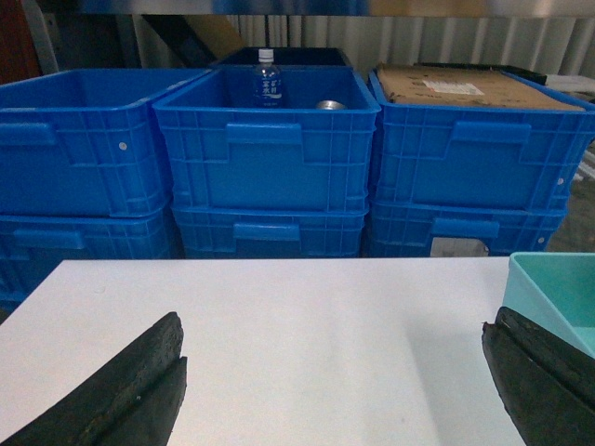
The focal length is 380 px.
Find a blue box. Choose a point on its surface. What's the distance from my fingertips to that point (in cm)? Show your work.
Where the fingertips would meet: pixel (338, 317), depth: about 10.0 cm
Blue box: pixel (296, 157), depth: about 54.3 cm
Forward = object depth - fingertip depth = 54.3 - 10.0 = 44.3 cm
Right of the fingertips: about -2.3 cm
Down from the fingertips: about -13.1 cm
Straight-line distance = sqrt(forward^2 + right^2 + down^2) = sqrt(44.3^2 + (-2.3)^2 + (-13.1)^2) = 46.3 cm
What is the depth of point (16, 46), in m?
0.841
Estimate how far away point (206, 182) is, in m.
0.570
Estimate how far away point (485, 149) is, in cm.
56.1
